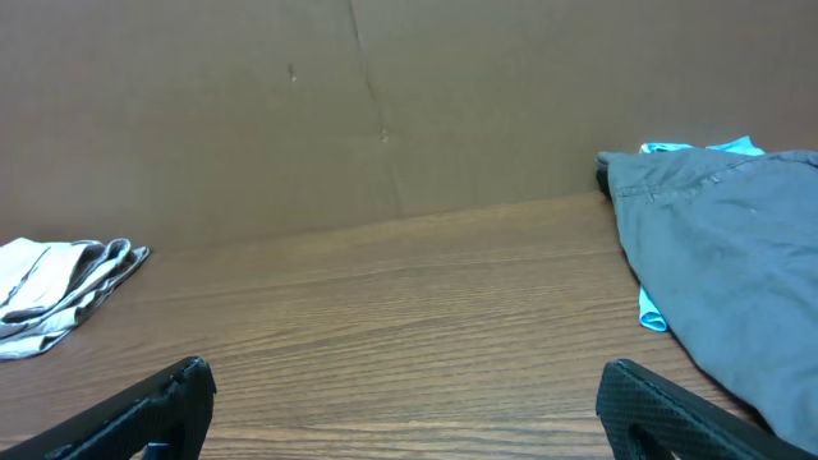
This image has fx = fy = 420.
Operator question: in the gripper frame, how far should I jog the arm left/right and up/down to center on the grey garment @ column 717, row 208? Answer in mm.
Right: 302 mm, then down: 77 mm
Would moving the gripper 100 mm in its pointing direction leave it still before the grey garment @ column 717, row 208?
Yes
